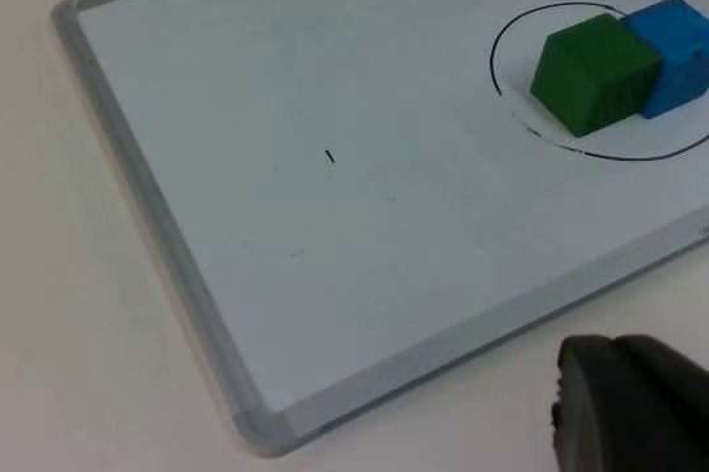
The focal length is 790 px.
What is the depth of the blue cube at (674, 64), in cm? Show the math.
Real span: about 6.8 cm
Edge pixels: (661, 1), (682, 104)
Apparent span = sqrt((682 - 661)^2 + (104 - 1)^2) = 105 px
Depth = focal length * real span / apparent span = 790 * 6.8 / 105 = 51.2 cm
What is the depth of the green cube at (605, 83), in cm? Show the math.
Real span: about 7.4 cm
Edge pixels: (555, 33), (635, 113)
Apparent span = sqrt((635 - 555)^2 + (113 - 33)^2) = 113 px
Depth = focal length * real span / apparent span = 790 * 7.4 / 113 = 51.7 cm
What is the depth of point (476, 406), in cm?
40.0
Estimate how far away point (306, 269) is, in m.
0.45
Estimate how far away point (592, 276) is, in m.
0.45
